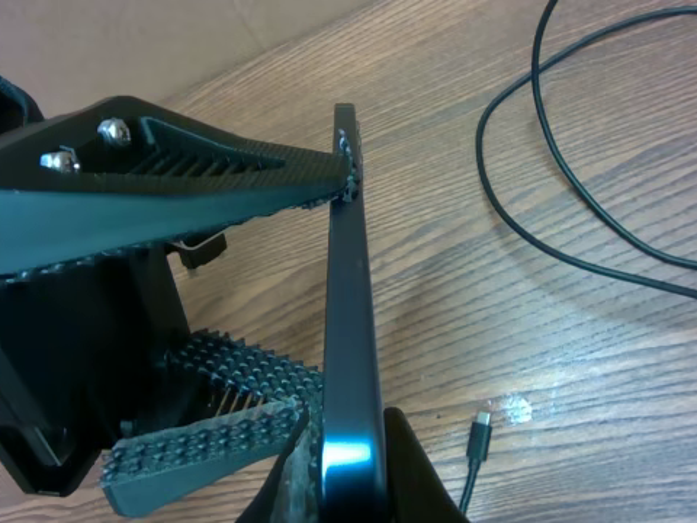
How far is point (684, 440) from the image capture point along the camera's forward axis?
240mm

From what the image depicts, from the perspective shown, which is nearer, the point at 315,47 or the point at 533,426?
the point at 533,426

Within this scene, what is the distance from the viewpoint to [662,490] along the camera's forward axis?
23.6 cm

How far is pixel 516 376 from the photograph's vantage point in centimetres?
28.4

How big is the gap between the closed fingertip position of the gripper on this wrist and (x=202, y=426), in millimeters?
75

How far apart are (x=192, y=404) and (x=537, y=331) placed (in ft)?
0.699

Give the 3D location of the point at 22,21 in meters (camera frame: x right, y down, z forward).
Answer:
(-0.290, -0.215, 0.429)

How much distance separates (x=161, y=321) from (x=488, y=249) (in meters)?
0.222

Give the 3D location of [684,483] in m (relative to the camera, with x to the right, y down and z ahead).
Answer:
(0.174, 0.114, 0.234)

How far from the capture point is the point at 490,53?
0.383 m

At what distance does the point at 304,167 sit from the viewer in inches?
4.51

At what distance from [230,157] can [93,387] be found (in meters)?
0.079

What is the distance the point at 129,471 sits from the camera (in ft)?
0.447

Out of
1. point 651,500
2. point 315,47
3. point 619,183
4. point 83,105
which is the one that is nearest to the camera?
point 651,500

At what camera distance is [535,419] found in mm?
272

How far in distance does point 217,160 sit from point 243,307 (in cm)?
27.3

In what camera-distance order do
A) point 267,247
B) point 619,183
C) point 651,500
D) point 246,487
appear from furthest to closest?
point 267,247 > point 246,487 > point 619,183 > point 651,500

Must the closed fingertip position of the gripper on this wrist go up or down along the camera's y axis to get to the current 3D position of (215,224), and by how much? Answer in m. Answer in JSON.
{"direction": "up", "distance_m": 0.043}

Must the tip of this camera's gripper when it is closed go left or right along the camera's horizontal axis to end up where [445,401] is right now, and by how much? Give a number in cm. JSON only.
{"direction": "right", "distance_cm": 5.7}

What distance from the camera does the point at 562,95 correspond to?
0.343m

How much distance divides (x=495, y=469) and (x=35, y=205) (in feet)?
0.869

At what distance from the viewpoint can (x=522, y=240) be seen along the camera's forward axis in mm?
314

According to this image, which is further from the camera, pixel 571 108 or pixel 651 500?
pixel 571 108

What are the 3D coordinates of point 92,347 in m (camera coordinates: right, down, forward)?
(-0.074, 0.025, 0.138)

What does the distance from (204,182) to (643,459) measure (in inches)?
10.49

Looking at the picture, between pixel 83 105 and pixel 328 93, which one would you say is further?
pixel 83 105

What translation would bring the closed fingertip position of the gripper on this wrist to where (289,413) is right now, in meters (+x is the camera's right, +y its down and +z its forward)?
(-0.022, 0.013, 0.053)
